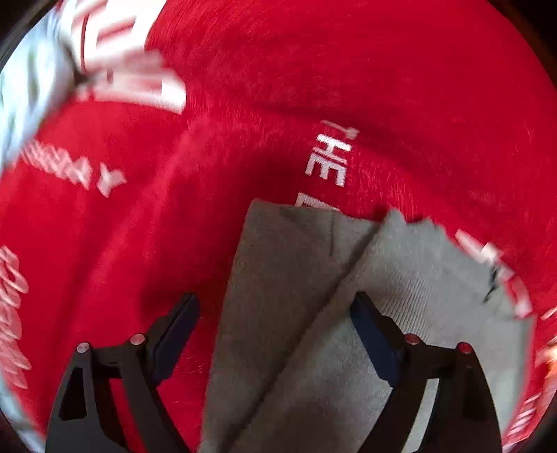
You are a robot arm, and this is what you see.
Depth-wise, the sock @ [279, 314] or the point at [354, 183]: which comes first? the sock @ [279, 314]
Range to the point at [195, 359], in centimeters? around 10.2cm
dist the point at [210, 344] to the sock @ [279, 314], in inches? around 1.7in
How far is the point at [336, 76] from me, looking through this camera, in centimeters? around 11.3cm
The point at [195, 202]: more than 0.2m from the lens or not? no
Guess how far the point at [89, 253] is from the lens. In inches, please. around 5.0in
